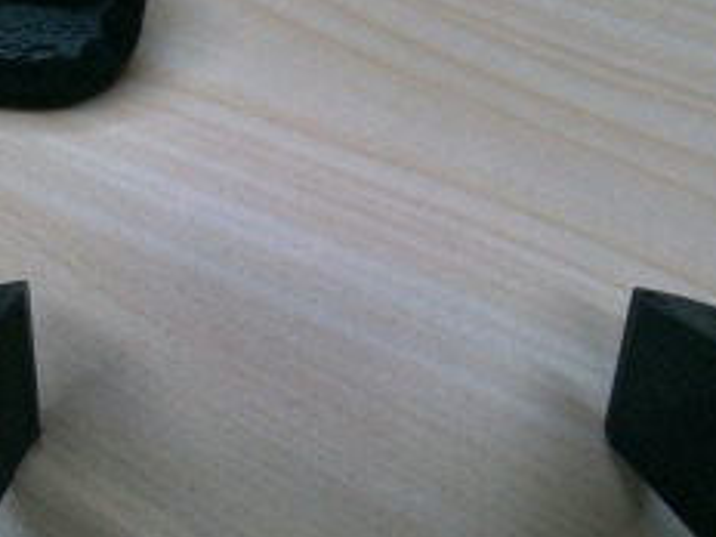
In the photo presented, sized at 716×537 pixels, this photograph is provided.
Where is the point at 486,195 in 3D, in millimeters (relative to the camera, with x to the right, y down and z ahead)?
(23, -13, 128)

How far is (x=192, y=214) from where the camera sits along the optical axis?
0.12m

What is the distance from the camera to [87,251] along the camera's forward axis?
112 mm

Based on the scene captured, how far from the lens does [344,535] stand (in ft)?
0.32

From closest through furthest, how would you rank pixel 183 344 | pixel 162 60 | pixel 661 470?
pixel 661 470 < pixel 183 344 < pixel 162 60

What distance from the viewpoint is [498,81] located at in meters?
0.14

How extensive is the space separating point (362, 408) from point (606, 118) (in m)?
0.08

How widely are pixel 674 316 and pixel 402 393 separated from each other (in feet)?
0.14

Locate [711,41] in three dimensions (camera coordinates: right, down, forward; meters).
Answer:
(0.074, -0.048, 0.154)

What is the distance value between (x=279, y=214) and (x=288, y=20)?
1.93 inches

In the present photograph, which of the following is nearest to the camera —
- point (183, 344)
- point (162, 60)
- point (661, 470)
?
point (661, 470)

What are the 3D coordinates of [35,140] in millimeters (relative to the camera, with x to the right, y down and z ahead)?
(-62, -25, 121)

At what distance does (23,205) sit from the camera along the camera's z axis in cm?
11.4

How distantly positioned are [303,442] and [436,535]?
23 mm

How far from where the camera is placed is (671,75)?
0.487ft

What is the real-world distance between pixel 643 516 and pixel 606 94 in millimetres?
82

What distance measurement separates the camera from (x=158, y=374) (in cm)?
10.4

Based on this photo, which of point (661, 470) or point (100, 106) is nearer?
point (661, 470)

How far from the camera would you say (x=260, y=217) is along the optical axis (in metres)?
0.12

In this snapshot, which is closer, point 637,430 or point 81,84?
point 637,430

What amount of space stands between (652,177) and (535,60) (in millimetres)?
34

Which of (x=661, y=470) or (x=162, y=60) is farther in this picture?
(x=162, y=60)

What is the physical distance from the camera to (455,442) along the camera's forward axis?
0.11 m
